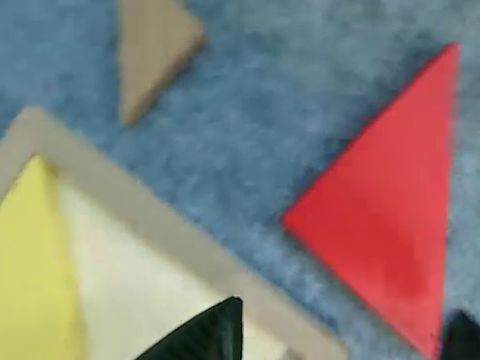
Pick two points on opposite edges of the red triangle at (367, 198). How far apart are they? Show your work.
Physical span ~ 4.4 cm
Opposite edges: (302, 194), (447, 203)
Span in the image = sqrt((447 - 302)**2 + (203 - 194)**2) = 145 px
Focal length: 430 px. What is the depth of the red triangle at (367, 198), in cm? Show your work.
Depth = focal length * physical span / span in the image = 430 * 4.4 / 145 = 13.0 cm
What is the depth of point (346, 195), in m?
0.130
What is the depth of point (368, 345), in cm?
14.4
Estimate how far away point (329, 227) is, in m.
0.131
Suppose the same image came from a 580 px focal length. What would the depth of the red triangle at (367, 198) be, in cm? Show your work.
Depth = focal length * physical span / span in the image = 580 * 4.4 / 145 = 17.6 cm
